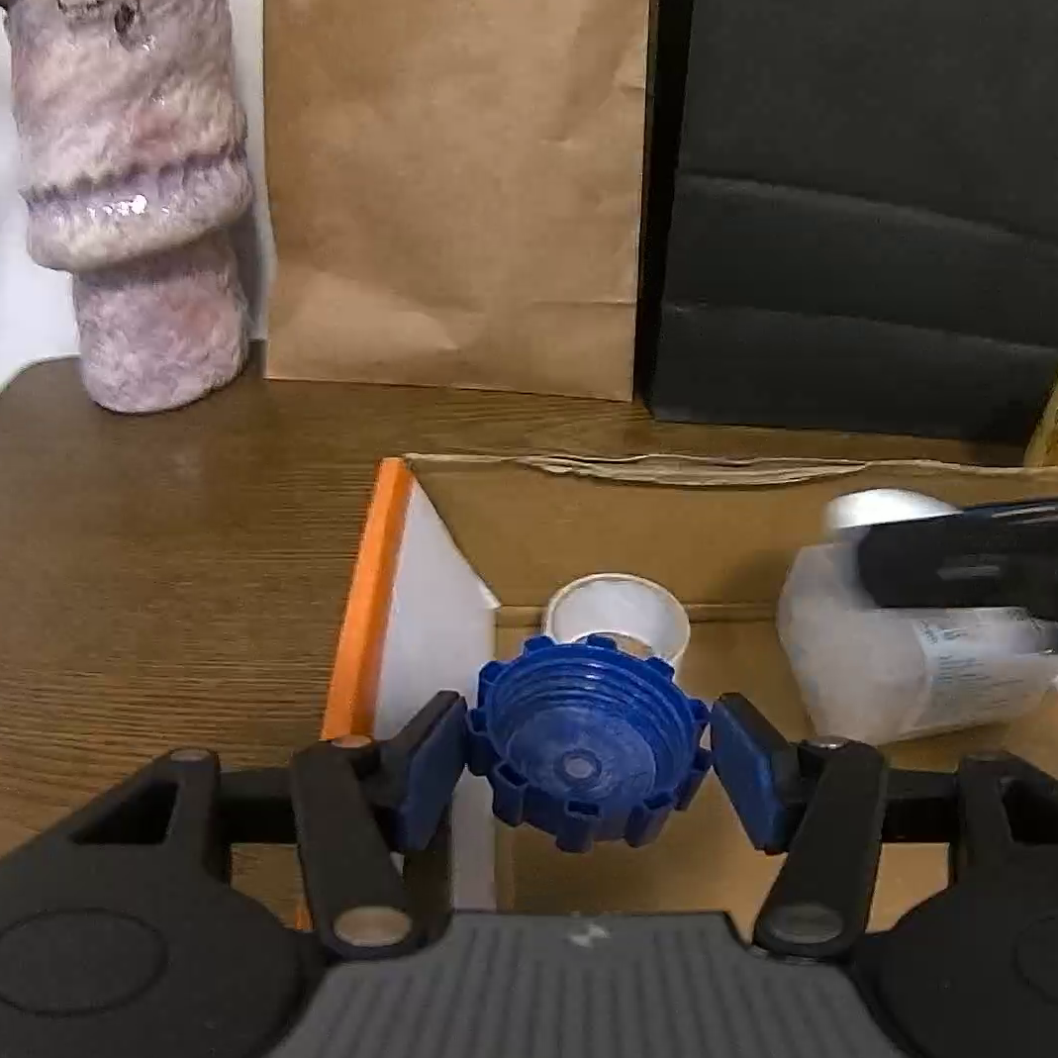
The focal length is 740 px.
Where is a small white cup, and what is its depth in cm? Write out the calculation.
Location: (618, 605)
Endpoints: (551, 597), (690, 630)
Size in pixels = √((690 − 551)² + (630 − 597)²) = 143 px
Physical size ≈ 4.6 cm
Depth = focal length × physical size / size in pixels = 740 × 4.6 / 143 = 23.8 cm
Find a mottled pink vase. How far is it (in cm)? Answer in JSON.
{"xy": [137, 184], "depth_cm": 27.6}
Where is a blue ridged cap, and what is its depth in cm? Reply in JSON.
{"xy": [586, 748], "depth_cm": 14.5}
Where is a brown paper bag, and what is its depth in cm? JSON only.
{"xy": [458, 136], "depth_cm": 32.5}
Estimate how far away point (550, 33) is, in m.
0.297
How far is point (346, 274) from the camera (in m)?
0.369
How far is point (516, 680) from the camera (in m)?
0.152
